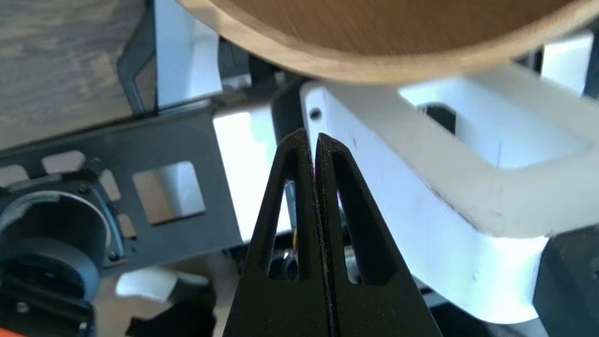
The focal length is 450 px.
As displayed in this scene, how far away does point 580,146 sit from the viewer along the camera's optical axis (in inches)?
10.66

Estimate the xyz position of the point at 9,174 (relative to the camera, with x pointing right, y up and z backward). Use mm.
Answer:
(-246, -5, -365)

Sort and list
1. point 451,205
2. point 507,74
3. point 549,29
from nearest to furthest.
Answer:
point 451,205 < point 549,29 < point 507,74

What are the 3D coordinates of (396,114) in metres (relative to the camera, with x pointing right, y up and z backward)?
(0.068, 0.038, -0.321)

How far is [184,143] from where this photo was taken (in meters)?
0.385

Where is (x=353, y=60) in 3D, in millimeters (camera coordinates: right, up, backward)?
(32, 65, -270)

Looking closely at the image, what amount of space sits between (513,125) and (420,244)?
12.7cm

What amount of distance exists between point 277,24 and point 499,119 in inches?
7.50

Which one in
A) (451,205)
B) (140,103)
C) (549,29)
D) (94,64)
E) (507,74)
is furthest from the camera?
(94,64)

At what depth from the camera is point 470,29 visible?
0.997ft

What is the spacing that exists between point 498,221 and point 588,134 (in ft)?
0.353

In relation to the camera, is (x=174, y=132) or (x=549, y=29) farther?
(x=174, y=132)

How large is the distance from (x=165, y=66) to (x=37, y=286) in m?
0.379

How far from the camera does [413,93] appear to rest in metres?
0.363

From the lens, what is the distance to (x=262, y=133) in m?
0.391

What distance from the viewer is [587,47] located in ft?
1.423

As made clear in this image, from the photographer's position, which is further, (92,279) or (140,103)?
(140,103)

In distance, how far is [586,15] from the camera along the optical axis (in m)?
0.292

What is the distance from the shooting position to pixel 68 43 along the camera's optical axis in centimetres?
77.9

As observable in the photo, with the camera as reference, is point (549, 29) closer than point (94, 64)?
Yes

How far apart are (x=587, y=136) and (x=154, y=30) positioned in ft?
1.672

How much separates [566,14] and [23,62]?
0.836m

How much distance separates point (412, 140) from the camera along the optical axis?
29.0 centimetres
